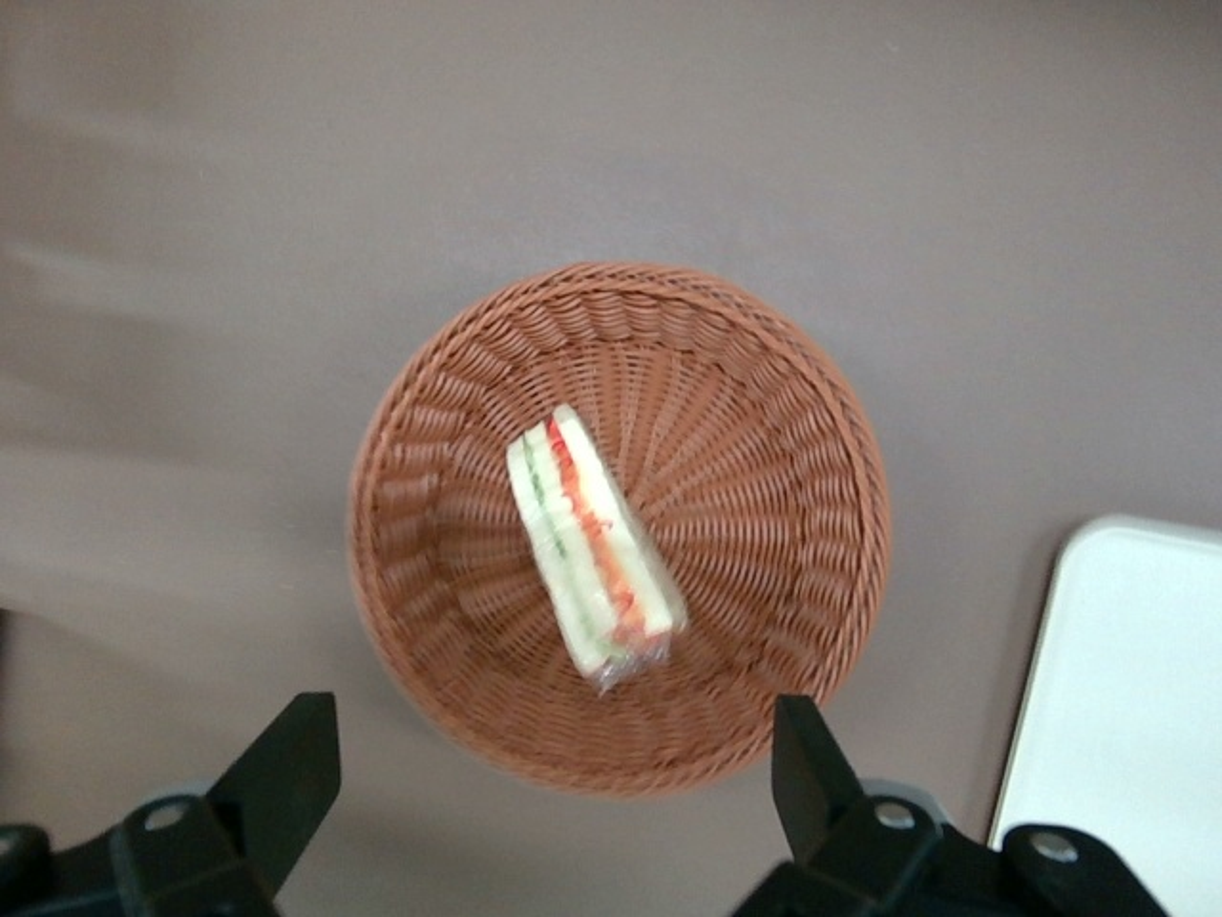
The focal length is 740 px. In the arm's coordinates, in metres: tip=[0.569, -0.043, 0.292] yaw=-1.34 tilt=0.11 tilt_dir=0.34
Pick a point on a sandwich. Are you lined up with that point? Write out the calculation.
Sandwich: pixel (589, 547)
Where the gripper would land: (593, 554)
Gap right in the picture ≈ -0.002 m
Gap up in the picture ≈ 0.004 m
Picture right, in the arm's axes = (cos(yaw), sin(yaw)) = (cos(-1.34), sin(-1.34)) = (0.229, -0.973)
Picture up, in the arm's axes = (-sin(yaw), cos(yaw)) = (0.973, 0.229)
Move = gap right × picture right + gap up × picture up = -0.002 × (0.229, -0.973) + 0.004 × (0.973, 0.229) = (0.003, 0.003) m
Target = tip + move = (0.569, -0.043) + (0.003, 0.003) = (0.572, -0.040) m
Distance to move = √(0.003² + 0.003²) = 0.004 m
Lined up (within 0.02 m)? 0.004 < 0.02, so yes
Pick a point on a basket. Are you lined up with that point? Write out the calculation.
Basket: pixel (755, 516)
Where the gripper would land: (593, 554)
Gap right in the picture ≈ 0.092 m
Gap up in the picture ≈ 0.008 m
Picture right, in the arm's axes = (cos(yaw), sin(yaw)) = (cos(-1.34), sin(-1.34)) = (0.229, -0.973)
Picture up, in the arm's axes = (-sin(yaw), cos(yaw)) = (0.973, 0.229)
Move = gap right × picture right + gap up × picture up = 0.092 × (0.229, -0.973) + 0.008 × (0.973, 0.229) = (0.029, -0.088) m
Target = tip + move = (0.569, -0.043) + (0.029, -0.088) = (0.598, -0.131) m
Distance to move = √(0.029² + (-0.088)²) = 0.093 m
Lined up (within 0.02 m)? 0.093 ≥ 0.02, so no
